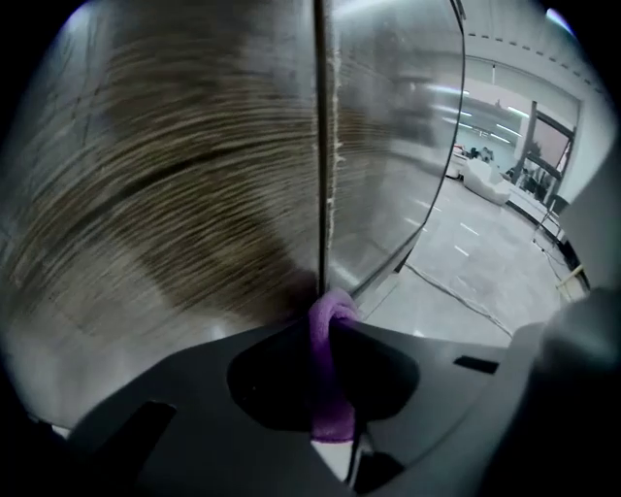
The point at [356, 166] has a depth from the camera of 68 millimeters.
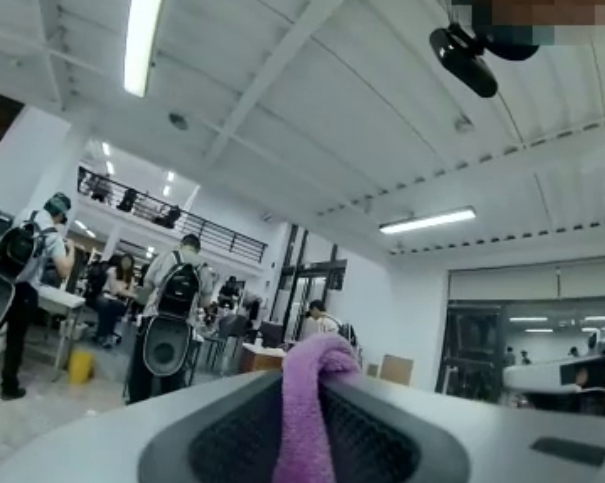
The point at [277, 100] has a depth from the camera of 2010 millimeters.
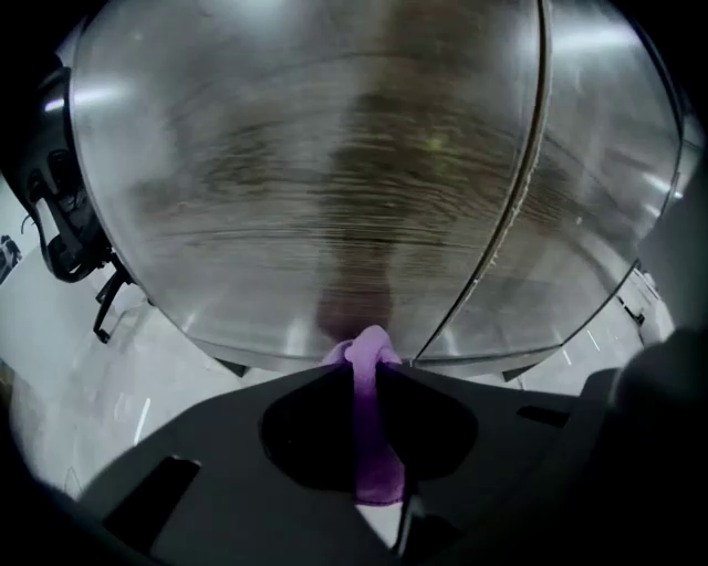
The wooden cabinet door seen at [333, 189] has a depth from the camera of 72 millimeters.
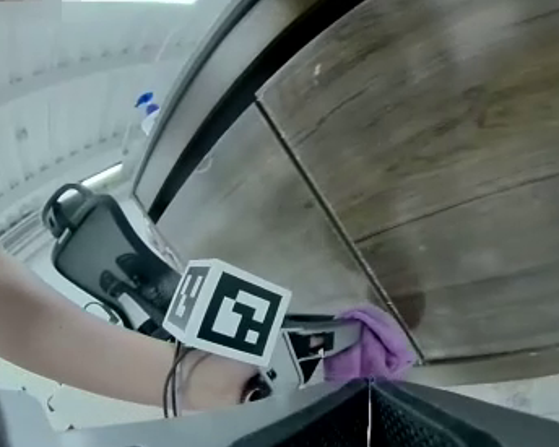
The point at [540, 238] has a depth from the camera of 147 millimeters.
